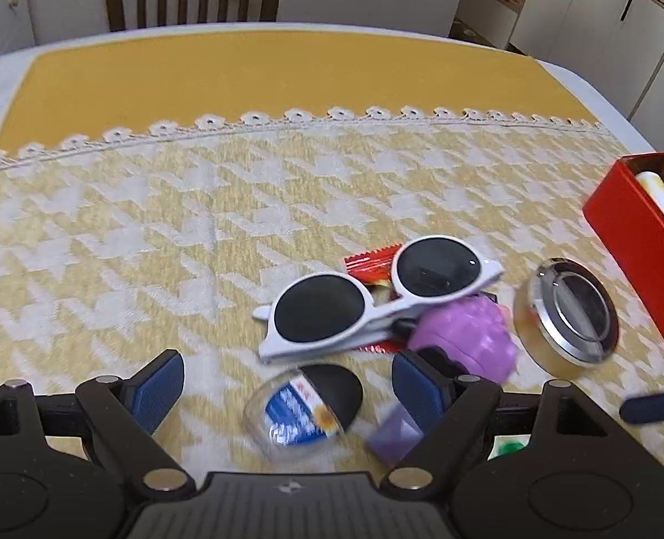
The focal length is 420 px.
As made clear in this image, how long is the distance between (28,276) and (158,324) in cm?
8.4

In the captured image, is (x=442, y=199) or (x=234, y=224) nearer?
(x=234, y=224)

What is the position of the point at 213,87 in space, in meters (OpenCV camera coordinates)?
(-0.095, -0.151, 0.311)

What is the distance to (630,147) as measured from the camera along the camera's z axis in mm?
446

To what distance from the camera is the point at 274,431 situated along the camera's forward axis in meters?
0.158

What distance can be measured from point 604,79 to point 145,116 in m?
2.306

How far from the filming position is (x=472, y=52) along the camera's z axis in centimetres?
47.0

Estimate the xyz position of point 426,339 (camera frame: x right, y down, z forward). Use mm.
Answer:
(41, 30, 177)

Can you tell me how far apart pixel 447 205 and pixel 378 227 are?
0.060 metres

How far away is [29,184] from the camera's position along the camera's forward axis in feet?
0.718

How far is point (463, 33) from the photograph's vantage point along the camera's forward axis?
2.386 metres

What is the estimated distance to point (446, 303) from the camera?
182 mm

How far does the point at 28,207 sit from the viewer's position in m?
0.209

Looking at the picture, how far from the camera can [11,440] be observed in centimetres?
5.7

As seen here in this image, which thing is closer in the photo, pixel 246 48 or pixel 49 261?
pixel 49 261

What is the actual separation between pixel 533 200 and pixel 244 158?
0.742 feet

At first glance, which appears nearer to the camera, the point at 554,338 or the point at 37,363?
the point at 37,363
